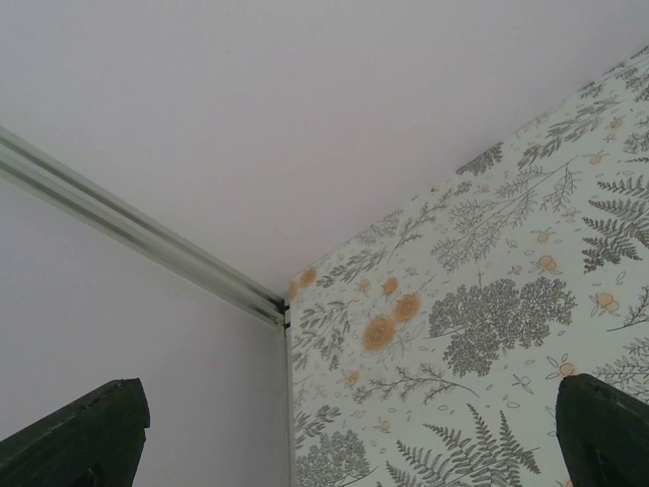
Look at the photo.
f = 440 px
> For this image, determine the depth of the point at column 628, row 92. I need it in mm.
402mm
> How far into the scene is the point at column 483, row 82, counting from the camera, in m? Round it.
0.44m
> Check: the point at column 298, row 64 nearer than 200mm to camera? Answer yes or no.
no
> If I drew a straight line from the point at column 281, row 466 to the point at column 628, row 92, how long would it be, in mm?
521mm
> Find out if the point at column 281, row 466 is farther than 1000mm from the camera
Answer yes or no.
no
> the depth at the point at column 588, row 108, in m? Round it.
0.42m
